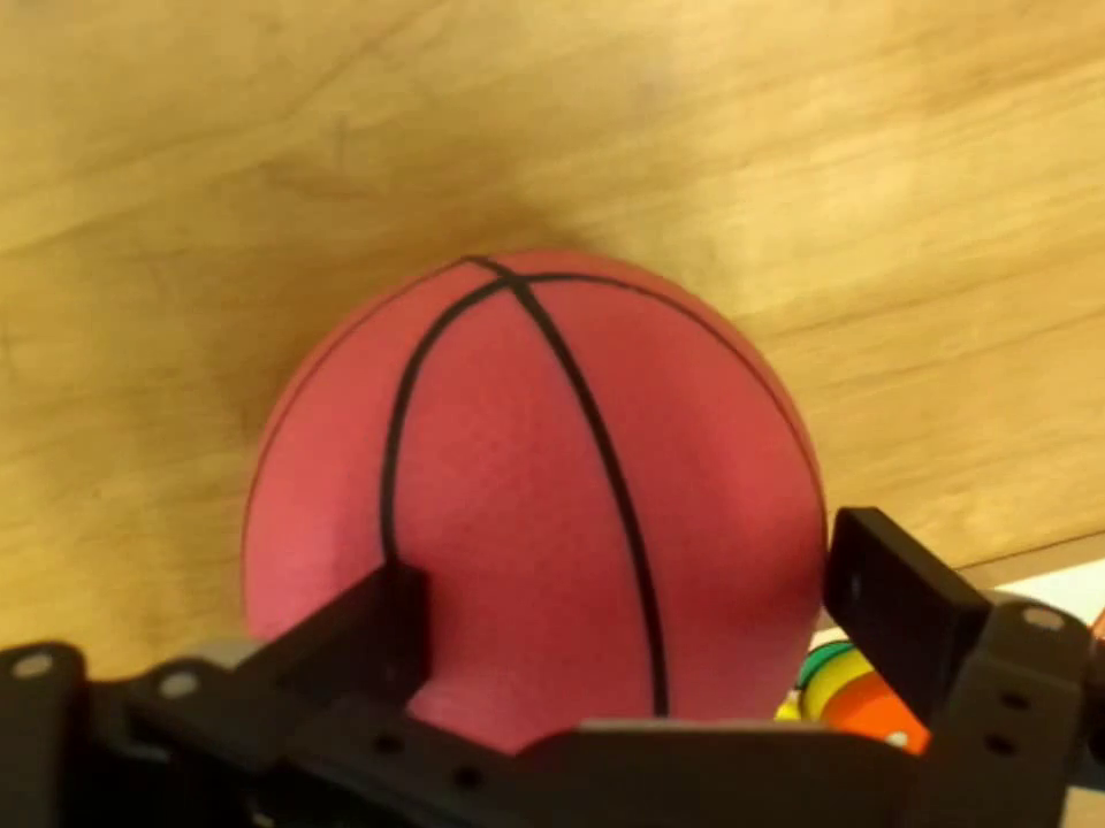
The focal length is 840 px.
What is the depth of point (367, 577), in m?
0.131
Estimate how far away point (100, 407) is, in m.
0.224
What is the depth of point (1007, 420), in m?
0.245
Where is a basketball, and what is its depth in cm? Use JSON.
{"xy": [536, 438], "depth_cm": 13.6}
